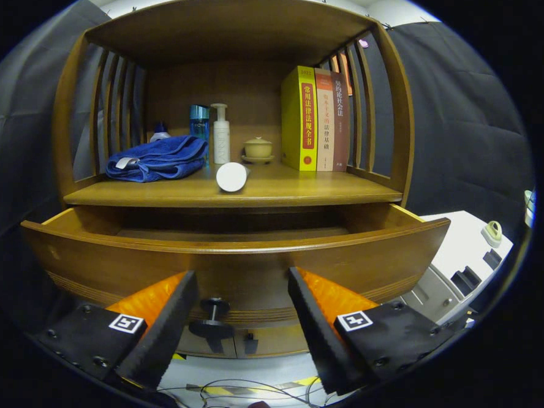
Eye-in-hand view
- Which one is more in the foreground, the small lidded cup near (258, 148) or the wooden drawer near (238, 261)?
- the wooden drawer
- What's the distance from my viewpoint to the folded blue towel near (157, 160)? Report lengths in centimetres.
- approximately 30.7 cm
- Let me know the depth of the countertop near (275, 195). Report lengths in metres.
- approximately 0.234 m
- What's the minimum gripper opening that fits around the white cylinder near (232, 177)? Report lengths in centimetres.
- approximately 3.6 cm
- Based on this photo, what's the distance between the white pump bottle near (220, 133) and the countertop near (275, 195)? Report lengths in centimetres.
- approximately 32.9 cm
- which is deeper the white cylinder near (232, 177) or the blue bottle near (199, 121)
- the blue bottle
